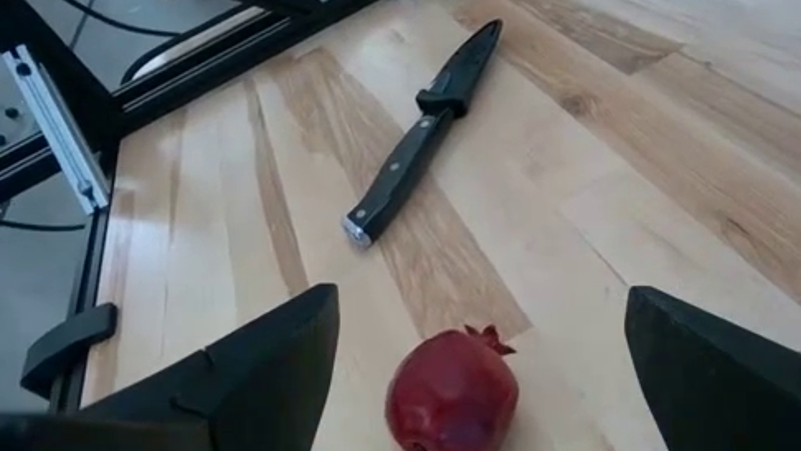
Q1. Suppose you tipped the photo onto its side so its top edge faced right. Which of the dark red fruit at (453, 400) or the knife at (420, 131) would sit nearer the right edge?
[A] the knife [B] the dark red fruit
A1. [A] the knife

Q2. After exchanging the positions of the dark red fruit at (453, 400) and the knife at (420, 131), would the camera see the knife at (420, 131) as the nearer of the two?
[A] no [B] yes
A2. [B] yes

